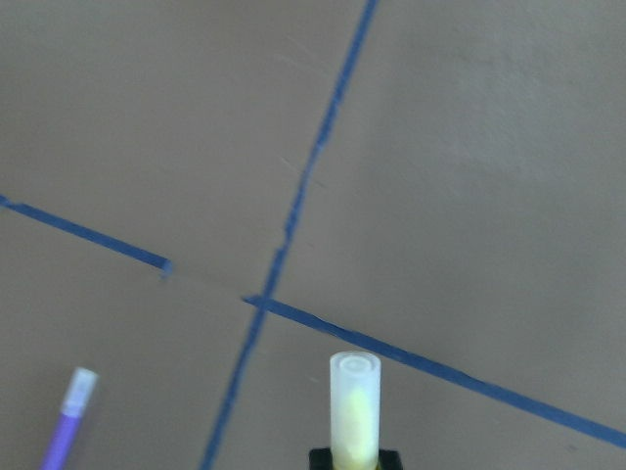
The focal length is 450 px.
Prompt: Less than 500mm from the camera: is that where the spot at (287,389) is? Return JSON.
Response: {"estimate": true}

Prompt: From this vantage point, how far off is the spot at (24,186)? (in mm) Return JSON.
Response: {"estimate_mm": 408}

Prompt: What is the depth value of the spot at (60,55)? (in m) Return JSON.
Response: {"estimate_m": 0.423}

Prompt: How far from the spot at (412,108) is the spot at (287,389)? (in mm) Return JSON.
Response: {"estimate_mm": 238}

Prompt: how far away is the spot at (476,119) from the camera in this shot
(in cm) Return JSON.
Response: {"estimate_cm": 34.8}

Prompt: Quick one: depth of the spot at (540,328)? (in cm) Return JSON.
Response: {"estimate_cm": 31.8}

